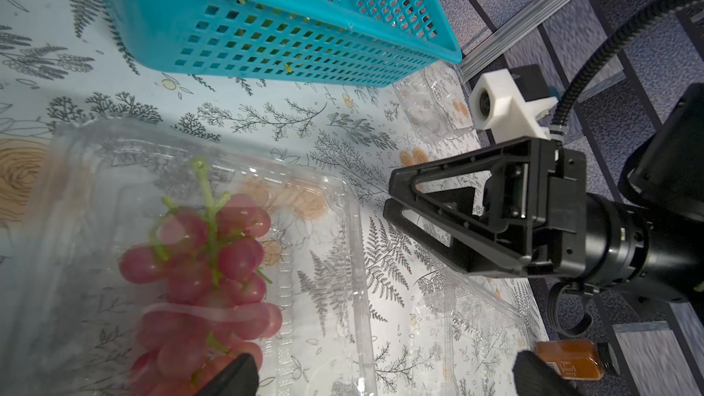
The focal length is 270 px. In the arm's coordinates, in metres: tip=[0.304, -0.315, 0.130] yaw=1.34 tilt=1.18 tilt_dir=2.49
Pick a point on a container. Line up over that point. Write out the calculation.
Container: pixel (72, 311)
Where the gripper would land: (255, 371)
Error right in the image ≈ -0.088 m
Error up in the image ≈ 0.021 m
Image right, in the arm's axes = (cos(yaw), sin(yaw)) = (cos(1.34), sin(1.34)) = (0.229, 0.973)
Image up, in the arm's axes = (-sin(yaw), cos(yaw)) = (-0.973, 0.229)
Move = error right * image right + error up * image up = -0.088 * (0.229, 0.973) + 0.021 * (-0.973, 0.229) = (-0.041, -0.081) m
Goal = tip + move = (0.304, -0.315) + (-0.041, -0.081) = (0.263, -0.396) m
Length of the move = sqrt((-0.041)^2 + (-0.081)^2) = 0.091 m
Lined up already (within 0.02 m)? 0.091 >= 0.02, so no
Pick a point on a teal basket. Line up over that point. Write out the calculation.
Teal basket: pixel (253, 28)
Where the gripper would land: (255, 371)
Error right in the image ≈ -0.071 m
Error up in the image ≈ 0.168 m
Image right, in the arm's axes = (cos(yaw), sin(yaw)) = (cos(1.34), sin(1.34)) = (0.229, 0.973)
Image up, in the arm's axes = (-sin(yaw), cos(yaw)) = (-0.973, 0.229)
Move = error right * image right + error up * image up = -0.071 * (0.229, 0.973) + 0.168 * (-0.973, 0.229) = (-0.180, -0.031) m
Goal = tip + move = (0.304, -0.315) + (-0.180, -0.031) = (0.124, -0.346) m
Length of the move = sqrt((-0.180)^2 + (-0.031)^2) = 0.183 m
Lined up already (within 0.02 m)? 0.183 >= 0.02, so no
